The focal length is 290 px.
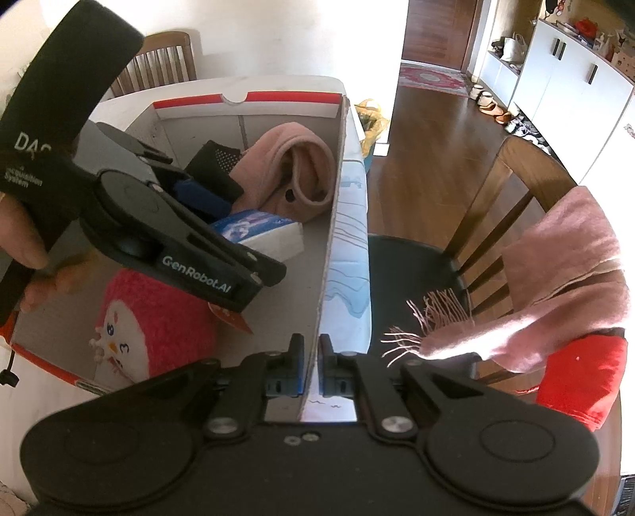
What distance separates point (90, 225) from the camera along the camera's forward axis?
0.084m

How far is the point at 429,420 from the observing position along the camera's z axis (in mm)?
61

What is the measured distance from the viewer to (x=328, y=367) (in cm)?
10.3

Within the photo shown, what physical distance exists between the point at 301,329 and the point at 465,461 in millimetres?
201

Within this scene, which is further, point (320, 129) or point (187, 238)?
point (320, 129)

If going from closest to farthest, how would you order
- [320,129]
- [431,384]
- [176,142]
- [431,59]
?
[431,384] < [320,129] < [176,142] < [431,59]

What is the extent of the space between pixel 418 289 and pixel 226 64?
3.883 feet

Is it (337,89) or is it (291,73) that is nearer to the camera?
(337,89)

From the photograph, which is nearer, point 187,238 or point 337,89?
point 187,238

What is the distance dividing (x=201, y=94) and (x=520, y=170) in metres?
0.595

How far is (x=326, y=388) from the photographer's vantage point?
101mm

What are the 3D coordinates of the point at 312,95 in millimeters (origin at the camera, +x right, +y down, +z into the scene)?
(2, -165, 241)

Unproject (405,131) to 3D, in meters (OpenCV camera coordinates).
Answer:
(0.584, -0.863, 1.604)

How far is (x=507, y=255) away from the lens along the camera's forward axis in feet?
1.428

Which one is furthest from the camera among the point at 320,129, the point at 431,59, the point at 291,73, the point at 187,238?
the point at 431,59

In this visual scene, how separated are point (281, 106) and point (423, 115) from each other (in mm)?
1903

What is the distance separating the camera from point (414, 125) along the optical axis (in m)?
1.646

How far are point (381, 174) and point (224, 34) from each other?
39.61 inches

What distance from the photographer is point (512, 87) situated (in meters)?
1.585

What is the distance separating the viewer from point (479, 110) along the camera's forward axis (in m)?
1.830

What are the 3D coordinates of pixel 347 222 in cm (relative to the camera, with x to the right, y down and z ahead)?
(3.7, -4.9, 28.6)

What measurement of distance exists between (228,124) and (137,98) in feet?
1.443

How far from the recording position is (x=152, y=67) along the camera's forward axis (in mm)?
924
